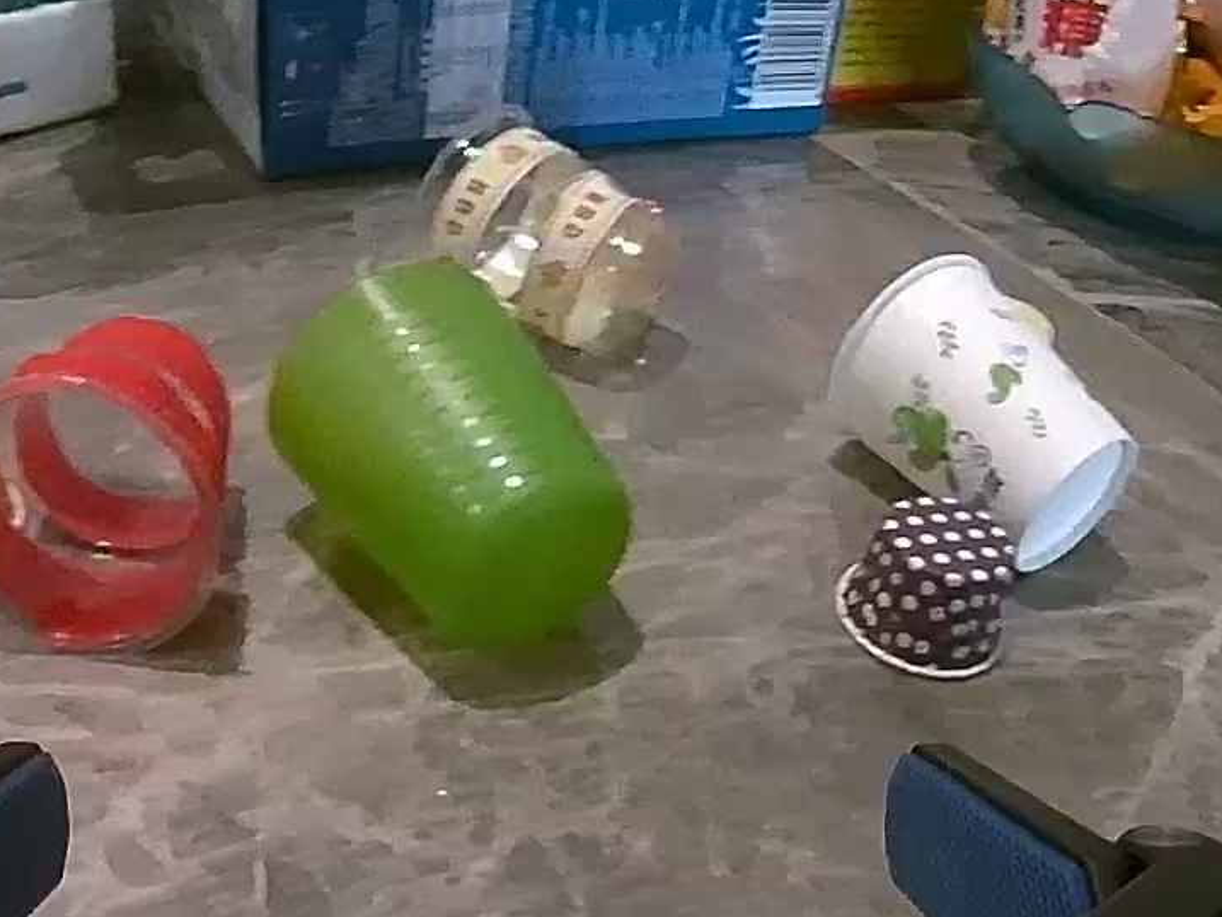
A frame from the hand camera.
[request] Between the green plastic cup near x=411, y=404 and the dark dotted cup near x=922, y=597, which one is actually smaller? Format: JSON
[reply] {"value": "dark dotted cup"}
[request] To bring the dark dotted cup near x=922, y=597 over to the green plastic cup near x=411, y=404, does the robot need to move it down or up in the image? Format: JSON
[reply] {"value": "up"}
[request] Toward which side of the frame must the green plastic cup near x=411, y=404 be moved to get to the dark dotted cup near x=922, y=597? Say left or right. Format: JSON
[reply] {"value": "right"}
